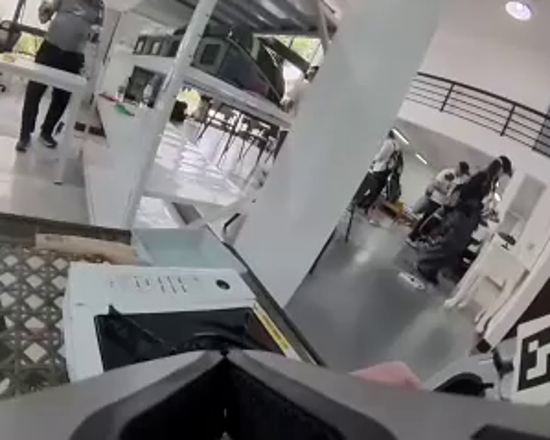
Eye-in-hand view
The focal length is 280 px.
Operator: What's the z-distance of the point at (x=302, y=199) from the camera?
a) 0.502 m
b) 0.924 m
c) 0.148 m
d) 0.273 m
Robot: b
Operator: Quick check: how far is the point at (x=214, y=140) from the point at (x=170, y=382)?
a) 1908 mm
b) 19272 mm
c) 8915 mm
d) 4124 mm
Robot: d
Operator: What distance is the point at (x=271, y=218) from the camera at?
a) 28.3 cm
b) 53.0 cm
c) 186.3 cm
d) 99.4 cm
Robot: d
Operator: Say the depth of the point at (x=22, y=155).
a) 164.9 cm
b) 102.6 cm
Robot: a
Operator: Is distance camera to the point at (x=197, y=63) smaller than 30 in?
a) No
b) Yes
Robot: a
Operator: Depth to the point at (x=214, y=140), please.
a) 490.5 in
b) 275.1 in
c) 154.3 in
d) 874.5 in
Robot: c
